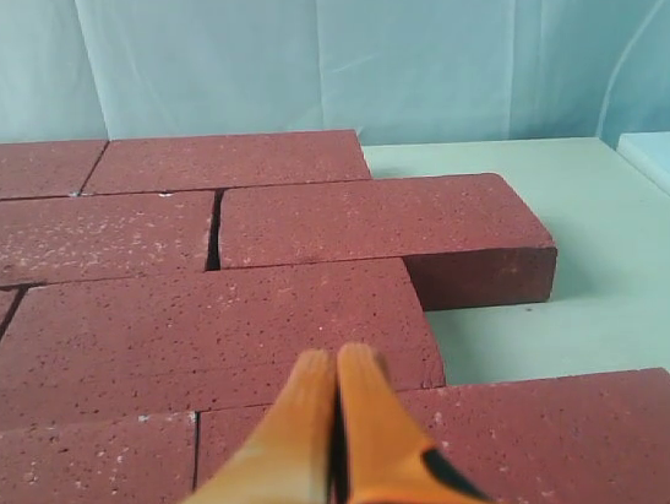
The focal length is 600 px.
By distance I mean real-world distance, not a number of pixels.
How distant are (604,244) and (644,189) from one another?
124 mm

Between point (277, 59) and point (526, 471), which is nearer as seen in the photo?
point (526, 471)

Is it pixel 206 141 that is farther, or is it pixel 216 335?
pixel 206 141

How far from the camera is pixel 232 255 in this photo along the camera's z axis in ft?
1.341

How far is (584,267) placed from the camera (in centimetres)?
47.8

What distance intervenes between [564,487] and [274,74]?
1.718 ft

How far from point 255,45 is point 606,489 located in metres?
0.539

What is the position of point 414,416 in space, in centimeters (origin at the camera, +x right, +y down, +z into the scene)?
(3.8, 7.8, 29.0)

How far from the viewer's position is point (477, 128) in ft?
2.296

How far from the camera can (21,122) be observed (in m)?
0.679

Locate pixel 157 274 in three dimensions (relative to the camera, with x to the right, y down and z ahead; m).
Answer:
(-0.114, 0.014, 0.391)

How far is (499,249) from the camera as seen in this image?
413mm

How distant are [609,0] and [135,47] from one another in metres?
0.501

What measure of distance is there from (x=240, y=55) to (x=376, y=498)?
0.634 meters

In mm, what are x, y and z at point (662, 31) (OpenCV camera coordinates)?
(354, -239, 649)

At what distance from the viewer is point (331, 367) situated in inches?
4.19

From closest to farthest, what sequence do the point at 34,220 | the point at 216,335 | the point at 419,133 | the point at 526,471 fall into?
the point at 526,471, the point at 216,335, the point at 34,220, the point at 419,133

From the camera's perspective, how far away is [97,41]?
63.5 centimetres

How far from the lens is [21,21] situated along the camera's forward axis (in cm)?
62.3

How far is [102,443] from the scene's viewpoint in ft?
0.911

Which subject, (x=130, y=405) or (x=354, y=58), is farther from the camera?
(x=354, y=58)

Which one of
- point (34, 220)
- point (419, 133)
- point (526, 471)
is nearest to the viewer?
point (526, 471)

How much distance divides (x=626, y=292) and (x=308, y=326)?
0.838ft
